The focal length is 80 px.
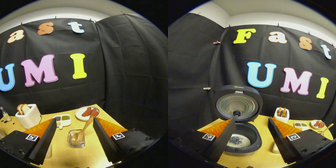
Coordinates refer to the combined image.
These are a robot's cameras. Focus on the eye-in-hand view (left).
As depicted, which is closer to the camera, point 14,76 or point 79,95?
point 14,76

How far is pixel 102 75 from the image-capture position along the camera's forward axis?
98.3cm

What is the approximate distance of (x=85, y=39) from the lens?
83.8 cm

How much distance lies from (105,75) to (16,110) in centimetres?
122.4

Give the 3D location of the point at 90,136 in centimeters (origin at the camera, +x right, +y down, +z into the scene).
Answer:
(5.4, 34.2, 32.7)

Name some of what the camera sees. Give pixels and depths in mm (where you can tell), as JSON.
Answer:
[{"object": "small bottle", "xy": [5, 114]}, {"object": "wooden spoon", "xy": [82, 132], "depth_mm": 270}, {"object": "chopstick holder", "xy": [77, 145]}]

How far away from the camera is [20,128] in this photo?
1.077ft

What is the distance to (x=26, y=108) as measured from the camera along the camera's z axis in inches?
15.45

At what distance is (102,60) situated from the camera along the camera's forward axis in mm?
977

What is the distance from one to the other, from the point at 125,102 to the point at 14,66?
1329 millimetres

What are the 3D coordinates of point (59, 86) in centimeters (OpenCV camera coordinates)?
(-24.5, 2.5, 71.8)

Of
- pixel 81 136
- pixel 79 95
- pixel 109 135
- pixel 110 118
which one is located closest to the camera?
pixel 109 135

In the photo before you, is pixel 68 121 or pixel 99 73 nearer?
pixel 68 121

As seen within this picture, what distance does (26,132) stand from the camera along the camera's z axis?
59mm

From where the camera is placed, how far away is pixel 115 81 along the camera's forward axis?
903mm

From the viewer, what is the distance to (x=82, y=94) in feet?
2.794

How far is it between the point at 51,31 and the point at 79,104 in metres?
1.054

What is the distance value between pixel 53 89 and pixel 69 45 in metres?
0.586
